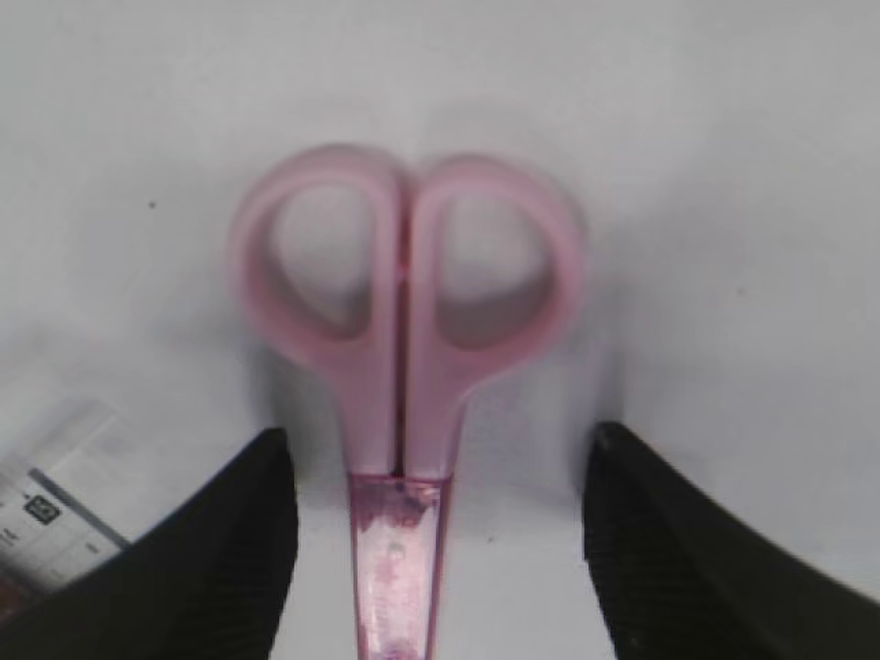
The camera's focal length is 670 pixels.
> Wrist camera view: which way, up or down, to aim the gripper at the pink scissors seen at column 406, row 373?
Up, toward the pink scissors seen at column 406, row 373.
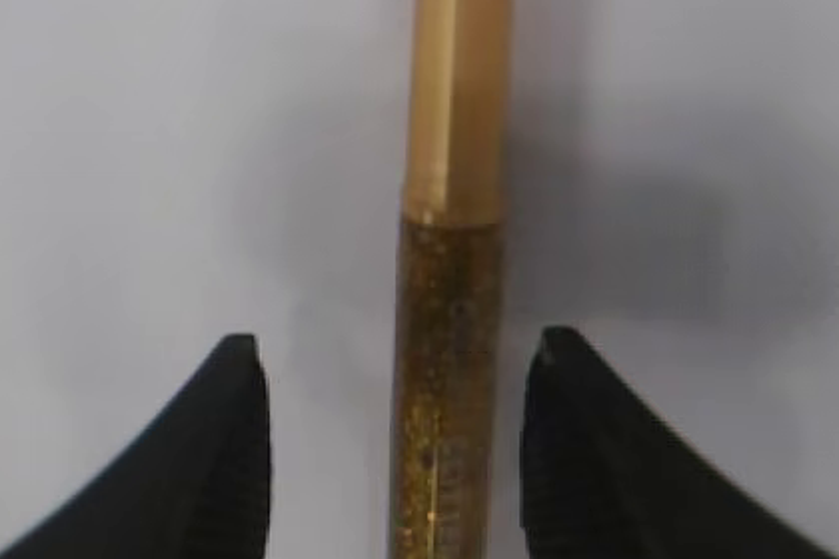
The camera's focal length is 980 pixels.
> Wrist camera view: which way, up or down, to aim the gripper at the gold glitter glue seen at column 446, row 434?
Down, toward the gold glitter glue.
